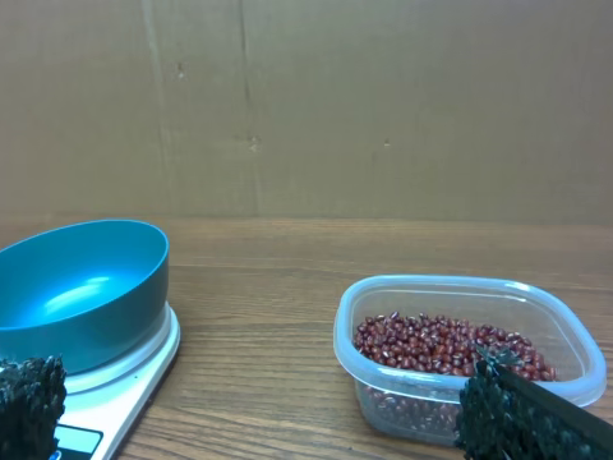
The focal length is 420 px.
Query: depth of pixel (234,47)
In millimetres, please.
Result: Estimated at 561 millimetres.
Query: Could you estimate how far pixel (447,317) is from the camera in millimetres?
Result: Roughly 345 millimetres.
Query: Estimate the distance from the camera to pixel (534,238). In millimetres, please.
Result: Approximately 563 millimetres.
Query: how far is pixel (236,373) from pixel (370,410) in real life
In millimetres, please.
Result: Close to 123 millimetres.
